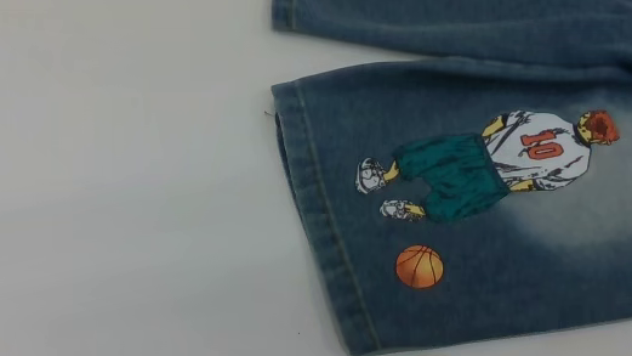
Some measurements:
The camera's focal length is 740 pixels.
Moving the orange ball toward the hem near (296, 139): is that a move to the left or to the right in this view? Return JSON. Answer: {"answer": "left"}
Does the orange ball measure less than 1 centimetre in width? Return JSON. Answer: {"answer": false}
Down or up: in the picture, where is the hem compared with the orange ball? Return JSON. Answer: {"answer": "up"}
